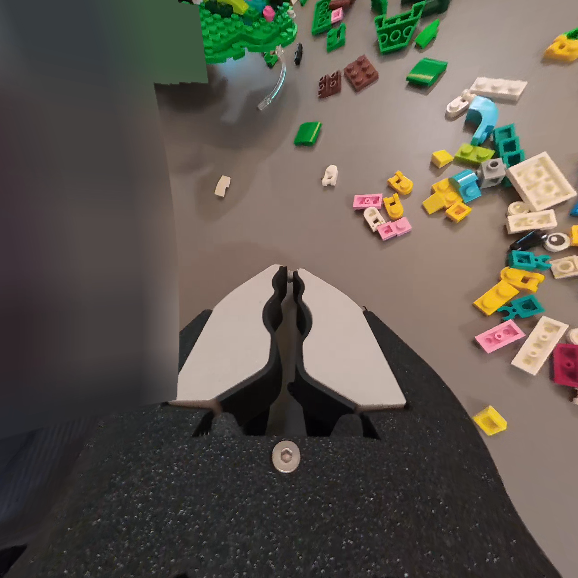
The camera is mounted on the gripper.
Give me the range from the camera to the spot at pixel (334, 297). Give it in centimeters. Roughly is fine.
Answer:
Roughly 10 cm from the viewpoint.
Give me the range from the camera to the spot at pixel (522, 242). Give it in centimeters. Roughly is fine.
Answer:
Roughly 12 cm from the viewpoint.
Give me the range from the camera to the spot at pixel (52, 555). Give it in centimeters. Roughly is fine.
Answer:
Roughly 4 cm from the viewpoint.
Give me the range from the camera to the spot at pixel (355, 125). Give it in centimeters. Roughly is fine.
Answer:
Roughly 17 cm from the viewpoint.
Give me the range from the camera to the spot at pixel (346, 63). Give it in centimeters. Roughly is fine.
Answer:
Roughly 19 cm from the viewpoint.
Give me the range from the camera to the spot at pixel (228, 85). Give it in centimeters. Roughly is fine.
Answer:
Roughly 24 cm from the viewpoint.
